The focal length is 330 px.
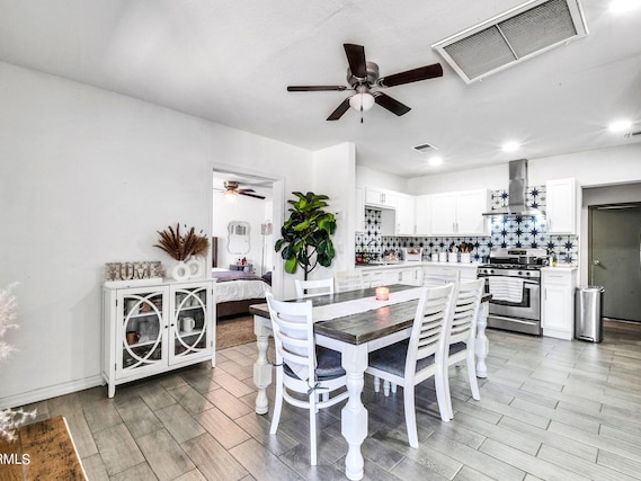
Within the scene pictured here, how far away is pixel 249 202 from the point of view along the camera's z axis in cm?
818

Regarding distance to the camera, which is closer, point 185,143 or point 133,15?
point 133,15

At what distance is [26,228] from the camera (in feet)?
8.08

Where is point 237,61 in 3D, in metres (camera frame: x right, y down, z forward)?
(-0.62, -1.33, 2.40)

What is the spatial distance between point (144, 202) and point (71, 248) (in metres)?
0.72

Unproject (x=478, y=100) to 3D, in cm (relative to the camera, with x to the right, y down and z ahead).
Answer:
(146, -129, 307)

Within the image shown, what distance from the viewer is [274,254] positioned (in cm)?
434

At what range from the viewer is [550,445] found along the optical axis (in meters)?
2.08

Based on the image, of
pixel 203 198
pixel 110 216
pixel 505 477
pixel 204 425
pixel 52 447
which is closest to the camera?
pixel 52 447

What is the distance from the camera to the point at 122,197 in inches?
115

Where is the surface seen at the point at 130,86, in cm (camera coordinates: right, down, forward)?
(-165, -134, 277)

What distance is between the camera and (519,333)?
4.61 m

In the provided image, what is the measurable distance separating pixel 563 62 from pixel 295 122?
2.35m

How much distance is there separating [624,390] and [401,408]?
2029 mm

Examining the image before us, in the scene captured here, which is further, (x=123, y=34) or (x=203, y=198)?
(x=203, y=198)

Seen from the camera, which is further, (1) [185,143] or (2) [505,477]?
(1) [185,143]

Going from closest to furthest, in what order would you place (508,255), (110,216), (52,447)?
(52,447) → (110,216) → (508,255)

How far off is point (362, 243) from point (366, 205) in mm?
811

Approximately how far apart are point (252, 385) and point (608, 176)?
526 centimetres

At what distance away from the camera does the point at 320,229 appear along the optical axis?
4182 mm

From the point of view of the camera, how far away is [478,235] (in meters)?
5.58

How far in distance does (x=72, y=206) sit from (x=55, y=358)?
1.25m

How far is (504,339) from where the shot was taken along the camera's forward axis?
14.2 feet
